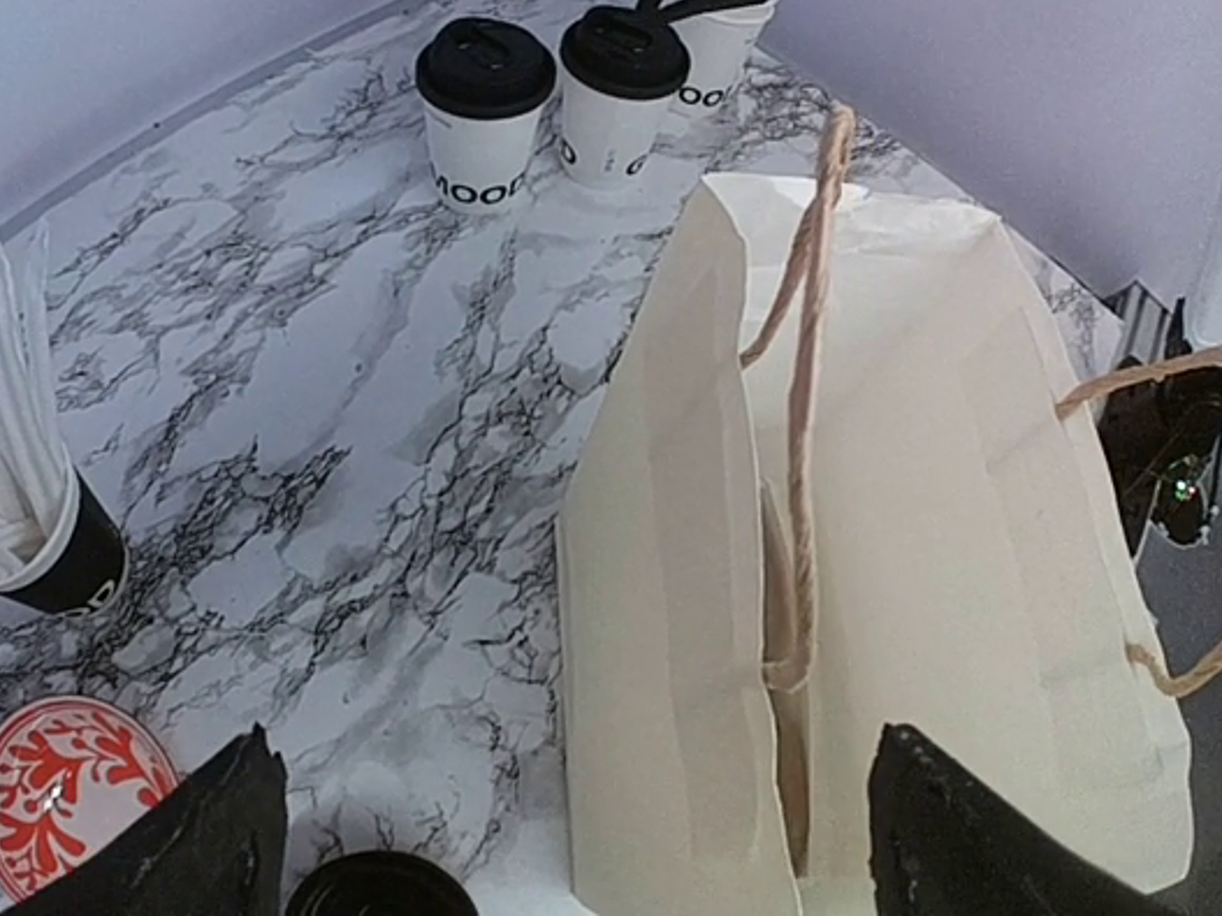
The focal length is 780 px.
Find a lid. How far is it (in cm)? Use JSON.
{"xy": [485, 70], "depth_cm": 45.3}
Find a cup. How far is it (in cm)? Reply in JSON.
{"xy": [624, 59], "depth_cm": 47.9}
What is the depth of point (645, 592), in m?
0.240
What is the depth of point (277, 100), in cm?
59.1
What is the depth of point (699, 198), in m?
0.218
